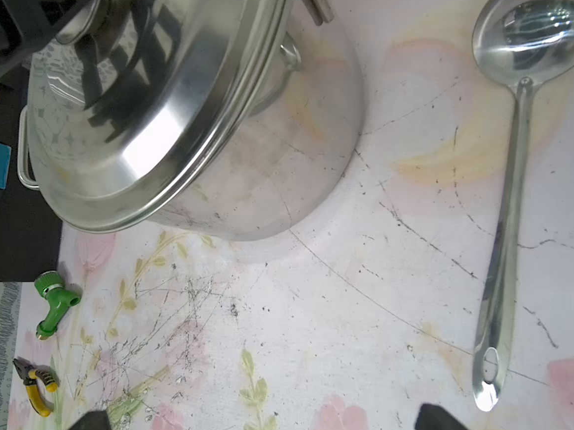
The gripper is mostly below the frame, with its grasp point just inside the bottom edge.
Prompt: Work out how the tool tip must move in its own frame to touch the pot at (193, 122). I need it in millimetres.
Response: left 39, up 58 and forward 129

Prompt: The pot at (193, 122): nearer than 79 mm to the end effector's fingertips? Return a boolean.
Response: False

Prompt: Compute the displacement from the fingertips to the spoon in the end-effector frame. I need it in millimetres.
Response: right 185, up 112 and forward 193

